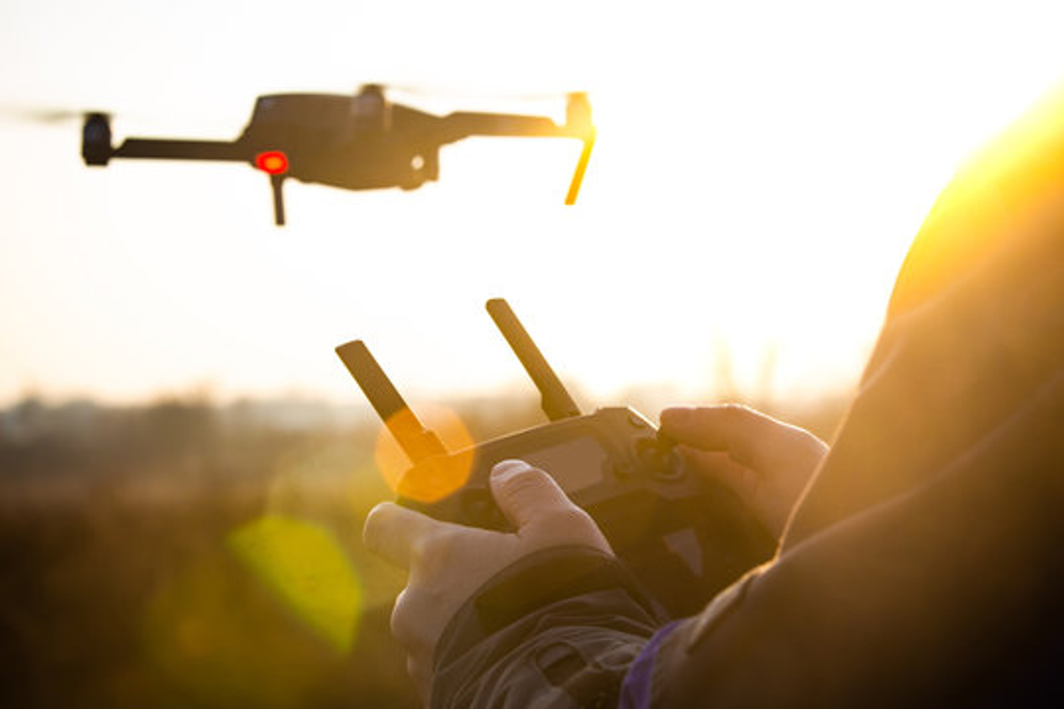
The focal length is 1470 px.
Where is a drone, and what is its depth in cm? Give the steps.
Position in the image: (345, 140)
Edges: (81, 148), (594, 132)
Span in the image = √((594 - 81)² + (148 - 132)²) = 513 px
Actual span ≈ 33.6 cm
Distance from the camera = focal length × actual span / span in the image = 1470 × 33.6 / 513 = 96.3 cm
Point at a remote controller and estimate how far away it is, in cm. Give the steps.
Position in the image: (594, 477)
Edges: (337, 351), (763, 560)
Span in the image = √((763 - 337)² + (560 - 351)²) = 475 px
Actual span ≈ 18.5 cm
Distance from the camera = focal length × actual span / span in the image = 1470 × 18.5 / 475 = 57.3 cm
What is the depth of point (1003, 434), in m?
0.373
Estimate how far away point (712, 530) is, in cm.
57.5
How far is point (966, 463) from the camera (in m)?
0.375
